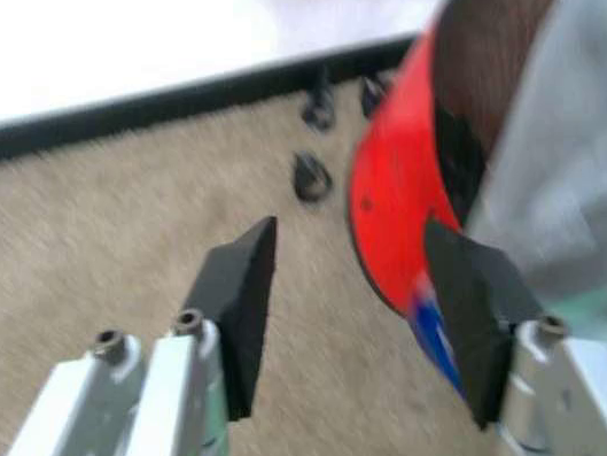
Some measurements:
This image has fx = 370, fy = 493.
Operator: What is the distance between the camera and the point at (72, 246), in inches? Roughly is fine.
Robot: About 19 in.
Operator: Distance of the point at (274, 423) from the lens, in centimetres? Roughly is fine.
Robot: Roughly 41 cm.
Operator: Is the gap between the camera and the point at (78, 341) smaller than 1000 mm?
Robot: yes
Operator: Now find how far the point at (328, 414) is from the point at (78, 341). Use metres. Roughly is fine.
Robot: Approximately 0.30 m.
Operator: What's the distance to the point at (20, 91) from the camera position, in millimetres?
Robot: Roughly 465 mm.
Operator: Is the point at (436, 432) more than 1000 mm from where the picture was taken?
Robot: no
